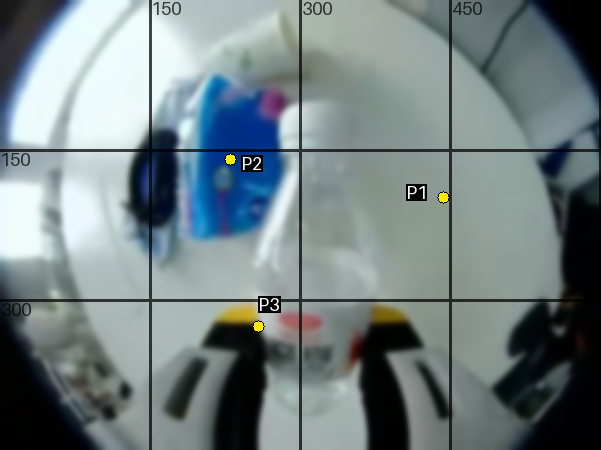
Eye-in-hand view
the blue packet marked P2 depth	14 cm
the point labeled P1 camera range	14 cm
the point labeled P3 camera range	8 cm
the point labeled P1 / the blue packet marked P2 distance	18 cm
